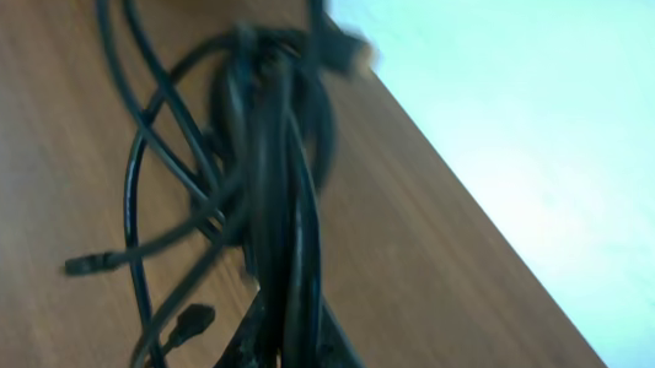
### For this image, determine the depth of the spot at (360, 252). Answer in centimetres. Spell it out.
Fifty-three centimetres.

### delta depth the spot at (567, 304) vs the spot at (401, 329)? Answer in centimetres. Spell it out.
Eleven centimetres.

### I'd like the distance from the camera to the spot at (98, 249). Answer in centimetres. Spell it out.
Forty centimetres.

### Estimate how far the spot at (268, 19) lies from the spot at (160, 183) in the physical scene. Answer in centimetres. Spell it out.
Thirty-eight centimetres.

